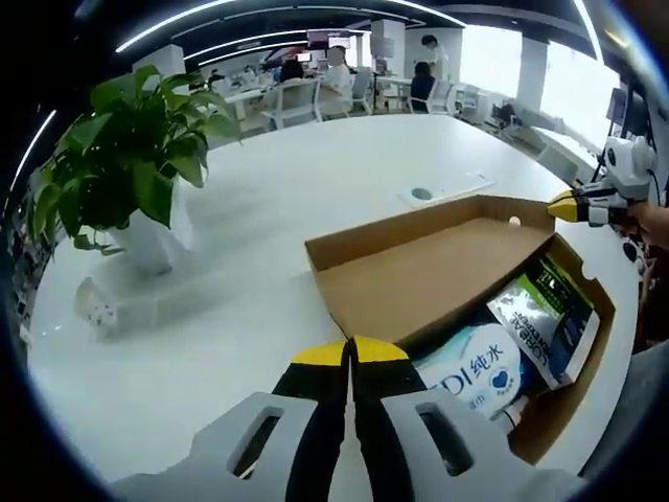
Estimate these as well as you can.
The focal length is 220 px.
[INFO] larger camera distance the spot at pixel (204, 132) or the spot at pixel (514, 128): the spot at pixel (514, 128)
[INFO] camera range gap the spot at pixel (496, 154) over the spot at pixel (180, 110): 378 mm
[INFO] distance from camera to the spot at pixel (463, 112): 3485 mm
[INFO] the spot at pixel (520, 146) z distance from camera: 2893 mm
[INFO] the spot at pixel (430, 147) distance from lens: 569 mm
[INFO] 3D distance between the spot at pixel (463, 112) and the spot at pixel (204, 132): 4885 mm
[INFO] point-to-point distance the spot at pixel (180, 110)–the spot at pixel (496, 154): 844 mm
